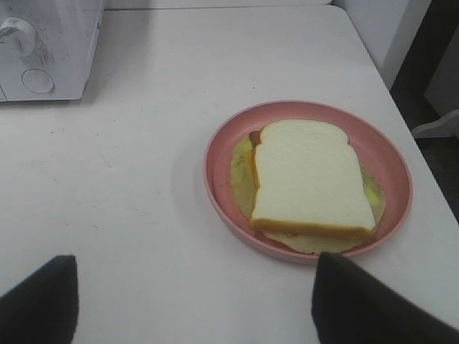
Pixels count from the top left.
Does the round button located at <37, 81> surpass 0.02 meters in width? yes
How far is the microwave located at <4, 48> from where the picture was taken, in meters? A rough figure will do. 0.44 meters
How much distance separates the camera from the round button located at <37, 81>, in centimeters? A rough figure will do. 49 centimeters
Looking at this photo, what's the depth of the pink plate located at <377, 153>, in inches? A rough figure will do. 18 inches
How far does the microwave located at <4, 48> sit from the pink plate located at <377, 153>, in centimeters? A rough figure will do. 42 centimeters
